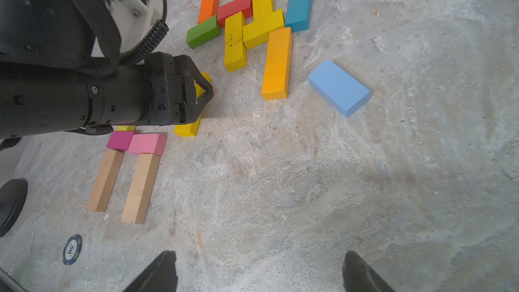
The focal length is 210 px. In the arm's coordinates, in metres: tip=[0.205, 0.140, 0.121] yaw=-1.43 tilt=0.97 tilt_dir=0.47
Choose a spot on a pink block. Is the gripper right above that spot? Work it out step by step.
Pink block: pixel (148, 143)
Where the gripper would land: (311, 252)
Error right in the image ≈ -0.225 m
Error up in the image ≈ 0.131 m
Image right, in the arm's axes = (cos(yaw), sin(yaw)) = (cos(-1.43), sin(-1.43)) = (0.140, -0.990)
Image up, in the arm's axes = (-sin(yaw), cos(yaw)) = (0.990, 0.140)
Move = error right * image right + error up * image up = -0.225 * (0.140, -0.990) + 0.131 * (0.990, 0.140) = (0.098, 0.241) m
Goal = tip + move = (0.205, 0.140) + (0.098, 0.241) = (0.303, 0.381) m
Distance to move = sqrt(0.098^2 + 0.241^2) = 0.260 m
Lined up (within 0.02 m)? 0.260 >= 0.02, so no
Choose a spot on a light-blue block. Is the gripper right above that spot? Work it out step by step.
Light-blue block: pixel (339, 88)
Where the gripper would land: (311, 252)
Error right in the image ≈ 0.046 m
Error up in the image ≈ 0.142 m
Image right, in the arm's axes = (cos(yaw), sin(yaw)) = (cos(-1.43), sin(-1.43)) = (0.140, -0.990)
Image up, in the arm's axes = (-sin(yaw), cos(yaw)) = (0.990, 0.140)
Move = error right * image right + error up * image up = 0.046 * (0.140, -0.990) + 0.142 * (0.990, 0.140) = (0.147, -0.026) m
Goal = tip + move = (0.205, 0.140) + (0.147, -0.026) = (0.352, 0.114) m
Distance to move = sqrt(0.147^2 + (-0.026)^2) = 0.149 m
Lined up (within 0.02 m)? 0.149 >= 0.02, so no
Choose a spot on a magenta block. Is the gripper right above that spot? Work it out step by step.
Magenta block: pixel (120, 140)
Where the gripper would land: (311, 252)
Error right in the image ≈ -0.294 m
Error up in the image ≈ 0.148 m
Image right, in the arm's axes = (cos(yaw), sin(yaw)) = (cos(-1.43), sin(-1.43)) = (0.140, -0.990)
Image up, in the arm's axes = (-sin(yaw), cos(yaw)) = (0.990, 0.140)
Move = error right * image right + error up * image up = -0.294 * (0.140, -0.990) + 0.148 * (0.990, 0.140) = (0.105, 0.312) m
Goal = tip + move = (0.205, 0.140) + (0.105, 0.312) = (0.310, 0.452) m
Distance to move = sqrt(0.105^2 + 0.312^2) = 0.329 m
Lined up (within 0.02 m)? 0.329 >= 0.02, so no
